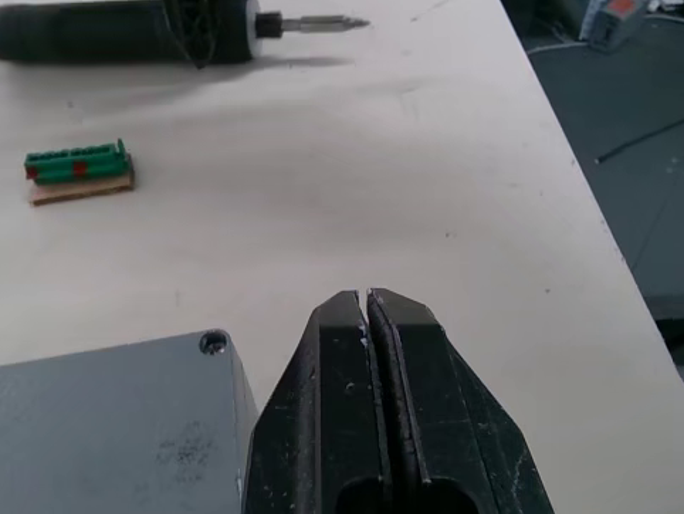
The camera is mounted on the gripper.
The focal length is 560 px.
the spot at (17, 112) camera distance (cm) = 30.4
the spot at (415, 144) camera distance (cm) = 28.7
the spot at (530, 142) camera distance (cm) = 28.9
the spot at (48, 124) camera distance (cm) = 29.7
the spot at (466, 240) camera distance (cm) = 24.5
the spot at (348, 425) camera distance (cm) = 6.3
